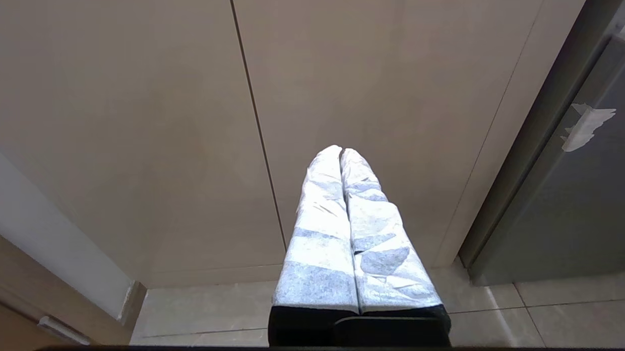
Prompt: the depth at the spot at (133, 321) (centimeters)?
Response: roughly 105.1cm

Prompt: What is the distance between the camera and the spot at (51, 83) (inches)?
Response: roughly 21.4in

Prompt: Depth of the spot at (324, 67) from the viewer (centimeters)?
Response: roughly 55.5cm

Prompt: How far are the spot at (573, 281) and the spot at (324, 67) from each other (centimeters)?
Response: roughly 110.6cm

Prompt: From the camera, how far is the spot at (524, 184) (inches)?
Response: roughly 29.5in

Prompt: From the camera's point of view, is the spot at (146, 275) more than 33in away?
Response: yep

